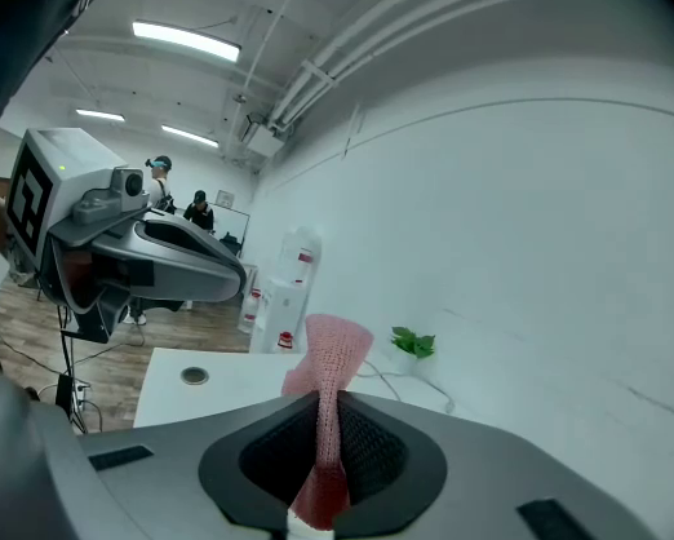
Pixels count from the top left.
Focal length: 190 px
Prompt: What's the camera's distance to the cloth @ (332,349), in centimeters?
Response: Depth: 11.0 cm.

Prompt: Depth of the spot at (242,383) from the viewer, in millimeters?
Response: Depth: 406 mm.

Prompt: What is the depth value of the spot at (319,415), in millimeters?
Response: Somewhere near 86 mm.

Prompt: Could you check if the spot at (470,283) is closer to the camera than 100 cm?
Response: yes

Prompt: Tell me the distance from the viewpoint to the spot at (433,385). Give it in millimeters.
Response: Looks like 667 mm.

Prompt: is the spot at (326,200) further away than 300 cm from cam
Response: no

